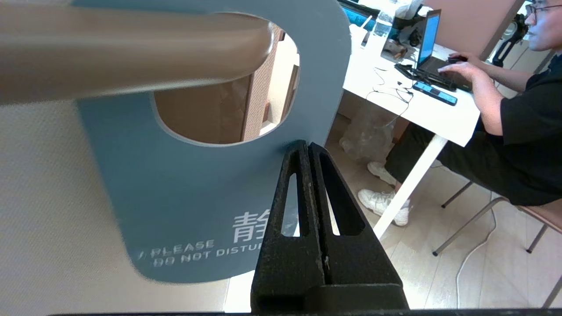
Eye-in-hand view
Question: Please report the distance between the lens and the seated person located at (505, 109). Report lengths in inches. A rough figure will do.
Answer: 32 inches.

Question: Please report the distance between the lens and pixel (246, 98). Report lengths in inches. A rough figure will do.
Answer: 6 inches.

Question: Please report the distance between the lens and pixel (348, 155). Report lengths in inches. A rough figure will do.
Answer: 70 inches.

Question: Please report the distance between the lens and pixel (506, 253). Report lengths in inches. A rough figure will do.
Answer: 57 inches.

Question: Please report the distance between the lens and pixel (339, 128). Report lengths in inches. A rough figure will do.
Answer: 78 inches.

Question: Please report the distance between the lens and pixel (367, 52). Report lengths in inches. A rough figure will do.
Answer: 40 inches.

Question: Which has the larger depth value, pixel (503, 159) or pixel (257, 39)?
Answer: Pixel (503, 159).

